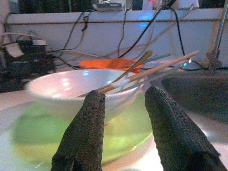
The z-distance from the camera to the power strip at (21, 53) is 51.5 cm.
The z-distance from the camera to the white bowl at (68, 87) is 25.6 cm.
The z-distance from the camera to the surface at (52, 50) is 62.2 cm.
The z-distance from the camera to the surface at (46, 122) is 21.0 cm.
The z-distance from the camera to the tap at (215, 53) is 52.2 cm.
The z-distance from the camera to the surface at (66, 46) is 61.2 cm.
